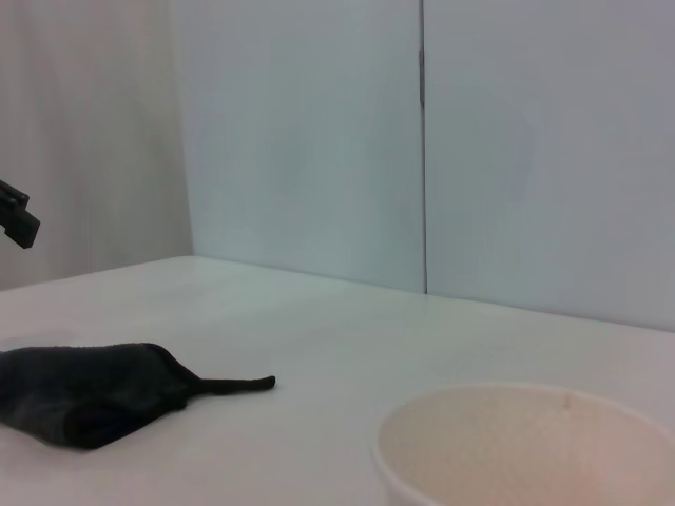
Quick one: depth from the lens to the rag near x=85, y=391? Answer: Around 35 cm
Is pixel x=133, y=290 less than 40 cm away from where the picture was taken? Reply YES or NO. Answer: NO
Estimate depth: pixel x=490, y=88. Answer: Around 51 cm
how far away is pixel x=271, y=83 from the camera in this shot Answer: Around 68 cm
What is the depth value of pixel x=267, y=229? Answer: Around 73 cm
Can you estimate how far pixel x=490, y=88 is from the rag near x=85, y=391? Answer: Around 37 cm
